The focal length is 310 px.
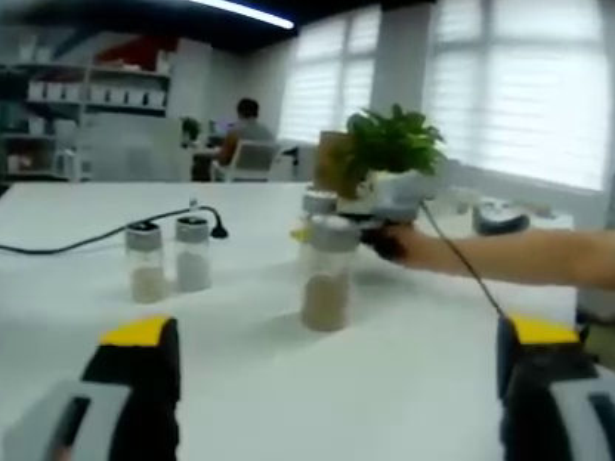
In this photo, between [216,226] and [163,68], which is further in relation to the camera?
[163,68]

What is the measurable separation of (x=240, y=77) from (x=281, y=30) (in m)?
1.33

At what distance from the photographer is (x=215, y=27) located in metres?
4.50

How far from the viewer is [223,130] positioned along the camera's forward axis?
131.97 inches

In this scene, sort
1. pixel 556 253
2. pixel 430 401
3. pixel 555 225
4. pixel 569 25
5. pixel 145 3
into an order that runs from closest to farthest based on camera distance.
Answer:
pixel 430 401
pixel 556 253
pixel 555 225
pixel 569 25
pixel 145 3

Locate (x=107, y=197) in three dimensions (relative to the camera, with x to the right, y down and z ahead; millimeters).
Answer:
(-577, -71, 746)

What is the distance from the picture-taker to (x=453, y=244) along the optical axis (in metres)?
0.40

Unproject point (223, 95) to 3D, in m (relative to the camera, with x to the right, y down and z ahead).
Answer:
(-1.562, -2.377, 5.042)

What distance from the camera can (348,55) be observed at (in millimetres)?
3241

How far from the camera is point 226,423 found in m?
0.20

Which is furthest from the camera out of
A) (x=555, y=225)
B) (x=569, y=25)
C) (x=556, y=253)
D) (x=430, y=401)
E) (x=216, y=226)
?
(x=569, y=25)

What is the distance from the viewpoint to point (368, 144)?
996 millimetres

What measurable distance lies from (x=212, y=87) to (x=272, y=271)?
5.33 metres

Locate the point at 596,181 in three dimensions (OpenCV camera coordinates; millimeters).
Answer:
(2079, -264, 1476)

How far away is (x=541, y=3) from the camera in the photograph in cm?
144.0

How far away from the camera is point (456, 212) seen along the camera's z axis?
3.631ft

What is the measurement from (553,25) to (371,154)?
7.248ft

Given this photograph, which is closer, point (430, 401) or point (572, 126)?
point (430, 401)

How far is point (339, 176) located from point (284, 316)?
86.8 centimetres

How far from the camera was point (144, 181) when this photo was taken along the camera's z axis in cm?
130.0

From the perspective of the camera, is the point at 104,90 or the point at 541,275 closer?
the point at 541,275

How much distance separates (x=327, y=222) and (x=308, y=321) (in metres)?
0.12

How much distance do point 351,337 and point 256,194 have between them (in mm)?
824
